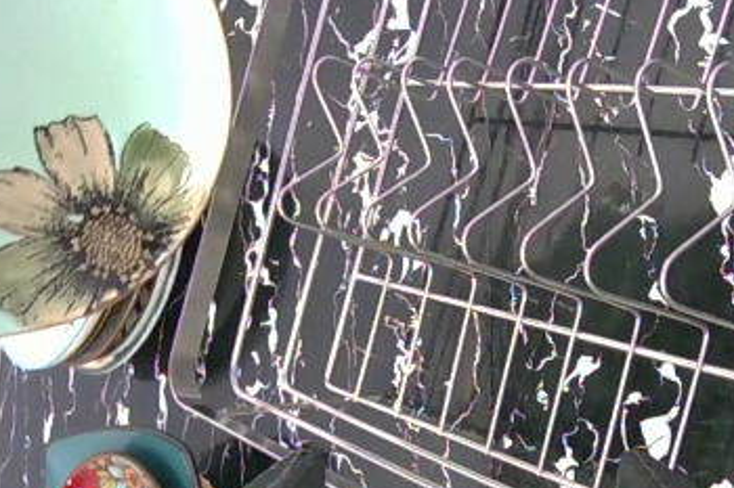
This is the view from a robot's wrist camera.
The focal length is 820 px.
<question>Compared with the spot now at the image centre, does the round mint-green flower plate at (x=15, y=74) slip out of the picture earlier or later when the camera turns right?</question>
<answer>earlier</answer>
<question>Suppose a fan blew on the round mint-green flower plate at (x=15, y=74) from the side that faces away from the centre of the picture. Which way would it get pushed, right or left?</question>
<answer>right</answer>
